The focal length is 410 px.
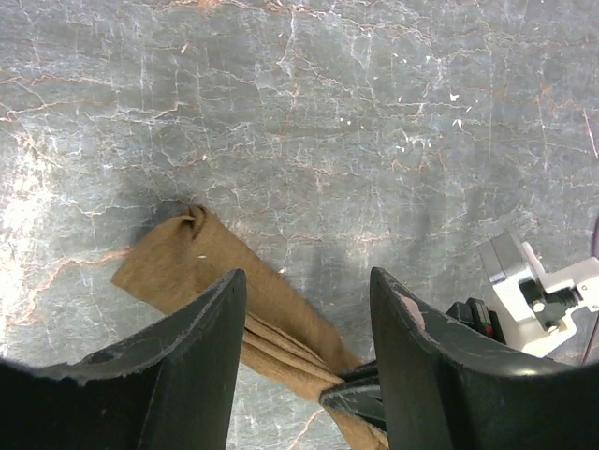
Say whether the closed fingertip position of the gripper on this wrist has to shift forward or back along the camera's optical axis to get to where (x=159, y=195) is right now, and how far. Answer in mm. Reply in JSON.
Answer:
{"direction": "forward", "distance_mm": 128}

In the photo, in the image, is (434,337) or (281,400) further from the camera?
(281,400)

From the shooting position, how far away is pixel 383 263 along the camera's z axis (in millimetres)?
369

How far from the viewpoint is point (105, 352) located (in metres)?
0.078

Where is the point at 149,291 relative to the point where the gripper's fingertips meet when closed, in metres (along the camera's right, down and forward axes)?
(-0.101, 0.024, 0.118)

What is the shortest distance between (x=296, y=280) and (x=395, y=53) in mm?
208

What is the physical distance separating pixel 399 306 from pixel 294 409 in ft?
0.940

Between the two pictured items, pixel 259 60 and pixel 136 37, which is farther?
pixel 259 60

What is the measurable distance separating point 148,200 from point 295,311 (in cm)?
13.7

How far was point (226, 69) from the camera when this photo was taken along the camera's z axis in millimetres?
283

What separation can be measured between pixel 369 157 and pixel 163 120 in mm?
168

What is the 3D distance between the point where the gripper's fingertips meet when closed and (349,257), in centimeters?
20.7

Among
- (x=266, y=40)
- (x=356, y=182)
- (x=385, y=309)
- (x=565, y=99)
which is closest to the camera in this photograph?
(x=385, y=309)

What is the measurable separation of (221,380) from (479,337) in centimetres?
6.5

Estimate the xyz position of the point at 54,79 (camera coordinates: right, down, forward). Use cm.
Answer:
(-14.5, -8.6, 24.2)

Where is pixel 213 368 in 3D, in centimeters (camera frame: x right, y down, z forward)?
(-2.1, 3.5, 9.8)

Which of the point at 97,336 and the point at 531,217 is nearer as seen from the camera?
the point at 97,336

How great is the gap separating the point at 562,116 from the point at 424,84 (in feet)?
0.678

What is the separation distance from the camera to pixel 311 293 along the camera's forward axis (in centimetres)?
34.0

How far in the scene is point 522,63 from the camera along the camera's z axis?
1.335ft

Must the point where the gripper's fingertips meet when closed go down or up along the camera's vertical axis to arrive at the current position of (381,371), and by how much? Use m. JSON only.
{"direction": "down", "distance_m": 0.025}

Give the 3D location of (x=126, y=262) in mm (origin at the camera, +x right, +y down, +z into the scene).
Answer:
(-108, 23, 256)

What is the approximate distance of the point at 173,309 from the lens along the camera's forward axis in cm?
28.0

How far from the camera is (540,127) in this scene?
43.3cm

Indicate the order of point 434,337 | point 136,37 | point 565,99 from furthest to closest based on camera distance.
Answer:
point 565,99
point 136,37
point 434,337

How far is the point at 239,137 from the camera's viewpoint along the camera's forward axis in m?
0.294

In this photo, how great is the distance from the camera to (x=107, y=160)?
26.1cm
